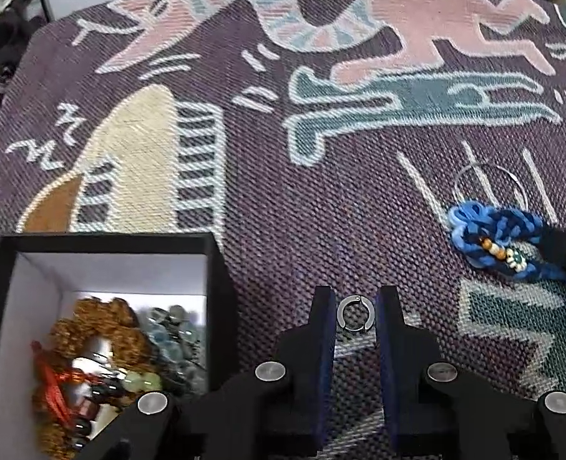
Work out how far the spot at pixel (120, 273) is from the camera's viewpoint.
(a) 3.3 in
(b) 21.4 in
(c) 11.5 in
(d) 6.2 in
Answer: (d) 6.2 in
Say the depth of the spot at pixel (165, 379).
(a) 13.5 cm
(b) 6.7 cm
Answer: (a) 13.5 cm
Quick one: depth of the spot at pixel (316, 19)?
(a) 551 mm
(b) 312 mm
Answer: (b) 312 mm
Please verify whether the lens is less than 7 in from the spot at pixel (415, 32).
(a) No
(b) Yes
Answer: (a) No
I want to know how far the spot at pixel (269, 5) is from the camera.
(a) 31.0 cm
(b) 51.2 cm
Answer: (a) 31.0 cm
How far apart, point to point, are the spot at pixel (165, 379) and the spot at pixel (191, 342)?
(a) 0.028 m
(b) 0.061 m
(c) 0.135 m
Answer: (a) 0.028 m
